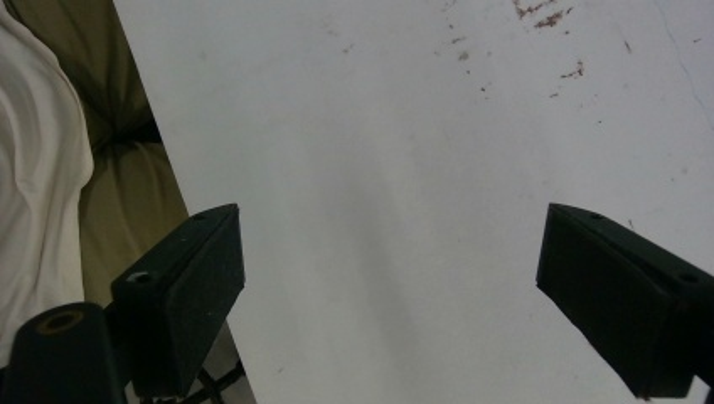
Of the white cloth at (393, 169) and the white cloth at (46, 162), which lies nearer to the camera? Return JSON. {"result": "white cloth at (393, 169)"}
